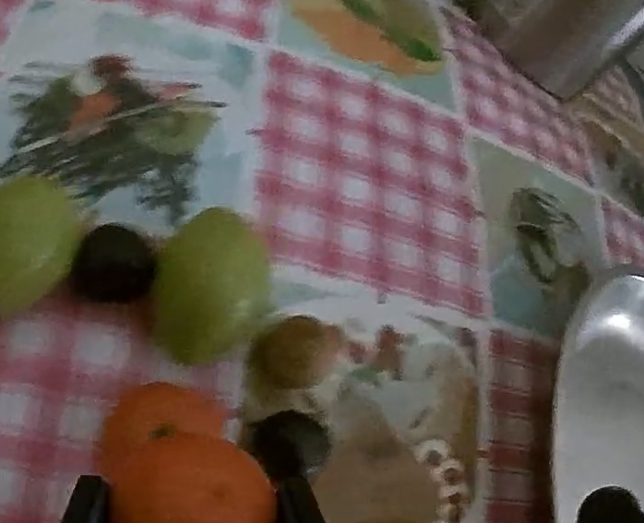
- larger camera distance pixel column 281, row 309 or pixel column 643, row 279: Pixel column 643, row 279.
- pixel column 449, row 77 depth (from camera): 0.344 m.
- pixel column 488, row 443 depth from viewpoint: 0.246 m.
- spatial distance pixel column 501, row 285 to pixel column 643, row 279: 0.106 m.
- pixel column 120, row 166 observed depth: 0.217 m.
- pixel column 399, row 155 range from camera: 0.291 m.
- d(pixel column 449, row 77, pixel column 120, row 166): 0.222 m.
